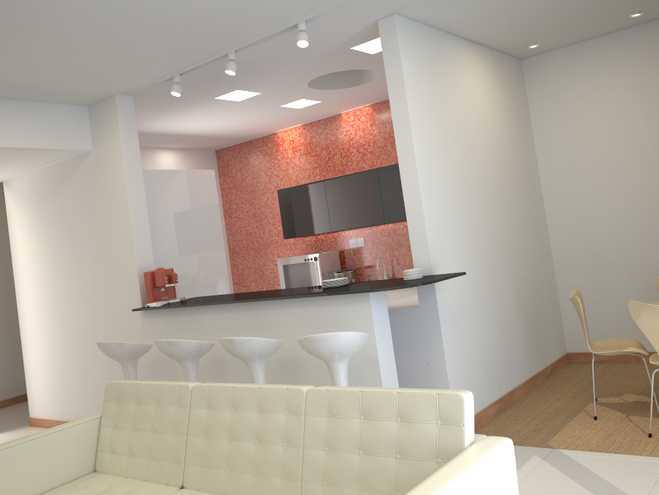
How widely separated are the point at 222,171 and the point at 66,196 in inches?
130

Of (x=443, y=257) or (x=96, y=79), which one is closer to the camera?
(x=443, y=257)

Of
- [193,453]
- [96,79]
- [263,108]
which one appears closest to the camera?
[193,453]

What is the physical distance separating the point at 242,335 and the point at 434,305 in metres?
1.53

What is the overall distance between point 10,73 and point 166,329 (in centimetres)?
244

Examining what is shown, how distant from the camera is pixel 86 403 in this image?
263 inches

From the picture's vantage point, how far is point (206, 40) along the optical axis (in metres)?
4.85

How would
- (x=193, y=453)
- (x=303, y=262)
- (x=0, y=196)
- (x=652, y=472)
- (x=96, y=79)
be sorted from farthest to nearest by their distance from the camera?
(x=0, y=196)
(x=303, y=262)
(x=96, y=79)
(x=652, y=472)
(x=193, y=453)

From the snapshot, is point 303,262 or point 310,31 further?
point 303,262

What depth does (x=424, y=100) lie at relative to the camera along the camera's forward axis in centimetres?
498

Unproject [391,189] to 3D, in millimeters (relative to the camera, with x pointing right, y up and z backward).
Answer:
(716, 670, -7456)

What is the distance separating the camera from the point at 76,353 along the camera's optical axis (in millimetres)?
6736

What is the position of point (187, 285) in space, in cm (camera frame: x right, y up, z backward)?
(-144, -38, -662)

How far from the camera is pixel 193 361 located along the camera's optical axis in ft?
16.5

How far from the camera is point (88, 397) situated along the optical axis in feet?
21.8

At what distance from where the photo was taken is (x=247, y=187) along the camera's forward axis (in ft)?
30.8

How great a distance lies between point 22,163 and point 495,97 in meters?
4.70

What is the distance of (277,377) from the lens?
4.99m

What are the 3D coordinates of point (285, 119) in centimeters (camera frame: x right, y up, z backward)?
(-56, 163, -818)

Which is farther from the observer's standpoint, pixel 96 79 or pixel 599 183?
pixel 599 183

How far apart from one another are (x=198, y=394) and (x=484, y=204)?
10.5ft

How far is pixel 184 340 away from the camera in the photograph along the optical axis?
15.9 ft

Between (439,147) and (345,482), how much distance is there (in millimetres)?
3073
